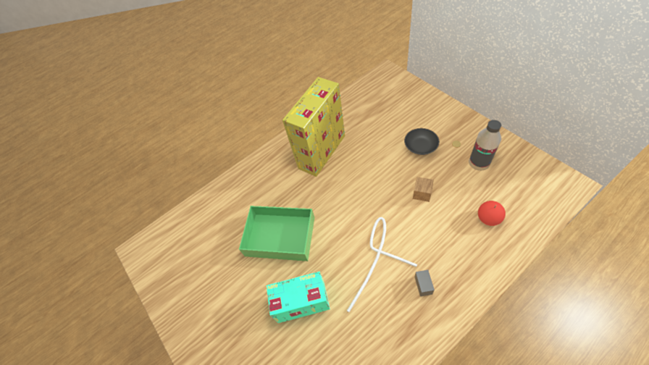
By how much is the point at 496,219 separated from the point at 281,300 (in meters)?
0.520

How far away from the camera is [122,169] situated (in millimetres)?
2337

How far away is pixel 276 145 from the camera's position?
3.557 feet

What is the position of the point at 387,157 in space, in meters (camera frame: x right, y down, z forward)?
(0.178, -0.071, 1.008)

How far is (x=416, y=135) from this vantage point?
1026 millimetres

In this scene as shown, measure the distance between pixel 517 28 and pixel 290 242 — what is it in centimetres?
82.0

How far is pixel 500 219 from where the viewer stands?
2.692 feet

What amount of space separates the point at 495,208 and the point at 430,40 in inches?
26.10

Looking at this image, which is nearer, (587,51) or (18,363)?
(587,51)

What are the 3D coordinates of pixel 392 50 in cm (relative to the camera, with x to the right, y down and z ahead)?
(51.1, -98.7, 264.5)

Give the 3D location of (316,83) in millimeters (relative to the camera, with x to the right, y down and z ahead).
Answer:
(-21, -253, 908)

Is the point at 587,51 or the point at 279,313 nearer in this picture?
the point at 279,313

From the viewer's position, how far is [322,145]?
0.956 meters

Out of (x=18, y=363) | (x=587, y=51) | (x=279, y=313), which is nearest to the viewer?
(x=279, y=313)

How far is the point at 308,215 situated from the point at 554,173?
0.643 m

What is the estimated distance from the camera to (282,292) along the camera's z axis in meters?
0.758

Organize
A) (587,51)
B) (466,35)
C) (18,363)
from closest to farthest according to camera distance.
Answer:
(587,51) → (466,35) → (18,363)

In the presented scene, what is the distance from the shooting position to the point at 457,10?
1049 millimetres

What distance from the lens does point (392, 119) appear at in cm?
108.3

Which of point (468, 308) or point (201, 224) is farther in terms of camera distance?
point (201, 224)

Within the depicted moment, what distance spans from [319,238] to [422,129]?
1.425ft

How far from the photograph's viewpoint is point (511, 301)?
5.252 ft

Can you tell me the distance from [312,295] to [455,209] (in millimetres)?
420
